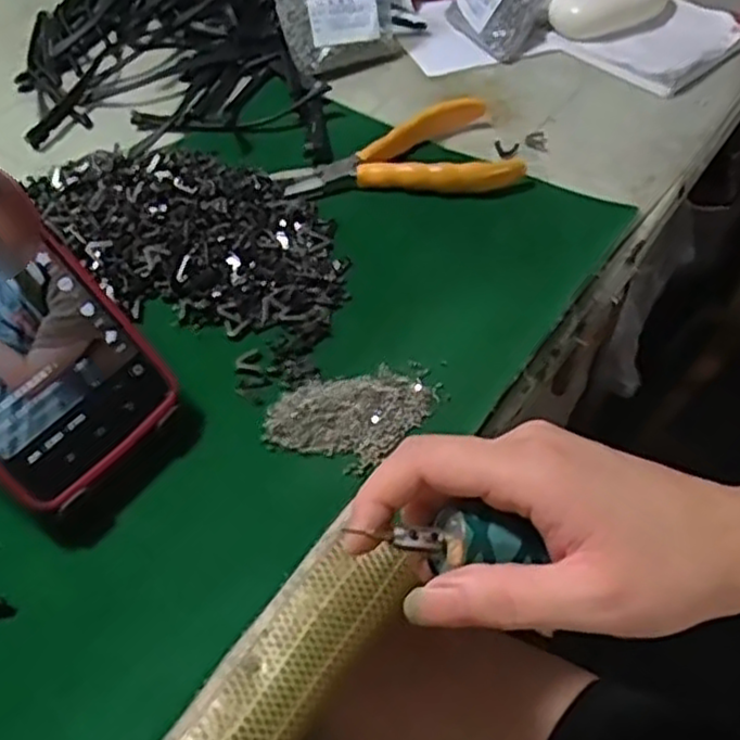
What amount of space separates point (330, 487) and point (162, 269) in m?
0.153

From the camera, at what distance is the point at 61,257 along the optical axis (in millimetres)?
329

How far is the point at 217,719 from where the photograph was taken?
0.889ft

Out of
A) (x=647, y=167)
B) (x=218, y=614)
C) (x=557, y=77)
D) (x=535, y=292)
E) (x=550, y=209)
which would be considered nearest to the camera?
(x=218, y=614)

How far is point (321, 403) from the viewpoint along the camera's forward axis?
1.157 feet

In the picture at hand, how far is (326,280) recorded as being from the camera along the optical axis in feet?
1.350

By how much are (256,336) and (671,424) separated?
87.0 cm

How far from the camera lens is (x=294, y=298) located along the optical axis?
401 millimetres

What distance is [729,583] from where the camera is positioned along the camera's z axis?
0.252 m

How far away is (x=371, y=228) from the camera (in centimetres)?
44.1

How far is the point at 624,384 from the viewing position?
904mm

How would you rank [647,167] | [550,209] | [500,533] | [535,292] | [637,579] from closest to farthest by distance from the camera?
[637,579], [500,533], [535,292], [550,209], [647,167]

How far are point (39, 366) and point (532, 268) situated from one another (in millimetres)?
239

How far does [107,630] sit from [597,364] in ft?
2.261

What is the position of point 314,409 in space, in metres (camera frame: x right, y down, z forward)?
(-0.025, 0.018, 0.351)

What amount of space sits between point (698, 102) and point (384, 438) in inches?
13.52

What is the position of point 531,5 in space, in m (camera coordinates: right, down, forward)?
(0.116, -0.261, 0.563)

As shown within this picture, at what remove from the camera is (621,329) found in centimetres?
85.7

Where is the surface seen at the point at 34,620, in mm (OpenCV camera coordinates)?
(-127, 95, 298)

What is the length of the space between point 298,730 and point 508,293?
0.743 feet

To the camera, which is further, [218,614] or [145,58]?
[145,58]

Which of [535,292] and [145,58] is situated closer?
[535,292]

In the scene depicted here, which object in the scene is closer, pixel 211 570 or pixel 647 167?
pixel 211 570
